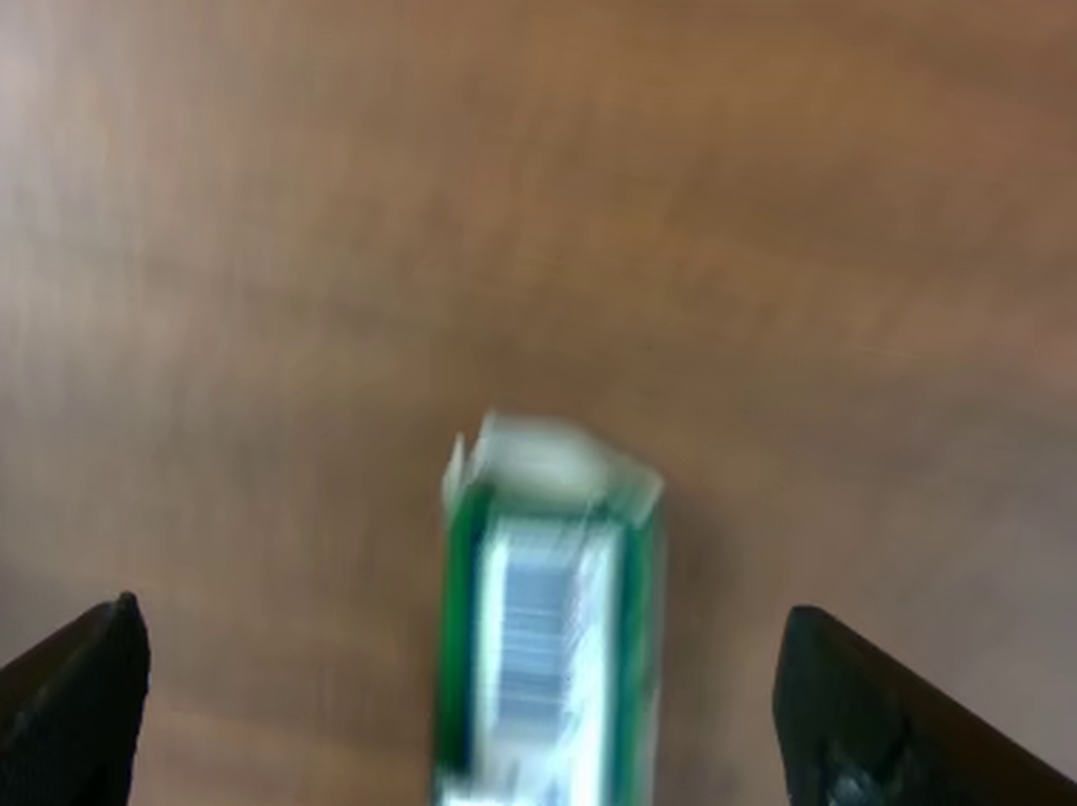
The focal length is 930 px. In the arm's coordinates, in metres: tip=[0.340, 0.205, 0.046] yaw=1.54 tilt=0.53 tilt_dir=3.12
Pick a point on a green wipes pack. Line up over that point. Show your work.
Green wipes pack: pixel (574, 707)
Where the gripper would land: (462, 569)
Offset right in the image ≈ 0.016 m
Offset up in the image ≈ -0.018 m
Image right, in the arm's axes = (cos(yaw), sin(yaw)) = (cos(1.54), sin(1.54)) = (0.031, 1.000)
Image up, in the arm's axes = (-sin(yaw), cos(yaw)) = (-1.000, 0.031)
Move = offset right · image right + offset up · image up = 0.016 · (0.031, 1.000) + (-0.018) · (-1.000, 0.031) = (0.018, 0.015) m
Goal = tip + move = (0.340, 0.205) + (0.018, 0.015) = (0.358, 0.220) m
Length of the move = √(0.018² + 0.015²) = 0.023 m
Already lined up (within 0.02 m)? 0.023 ≥ 0.02, so no
